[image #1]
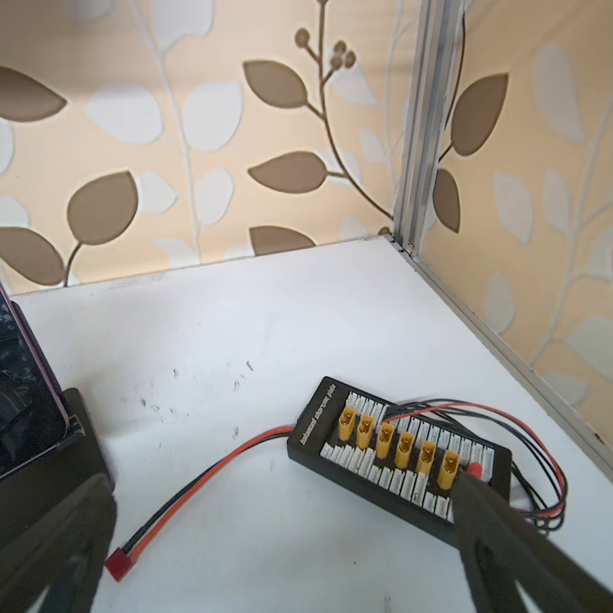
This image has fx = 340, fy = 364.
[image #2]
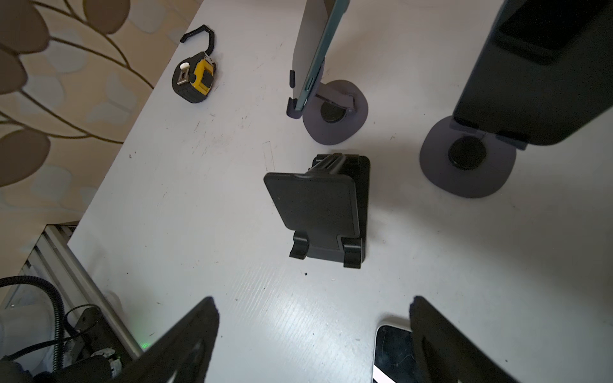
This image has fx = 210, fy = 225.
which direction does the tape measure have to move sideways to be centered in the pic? right
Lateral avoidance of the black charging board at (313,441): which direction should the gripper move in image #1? left
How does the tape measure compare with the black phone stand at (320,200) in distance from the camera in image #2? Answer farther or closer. farther
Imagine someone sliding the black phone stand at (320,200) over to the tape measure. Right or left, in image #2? left
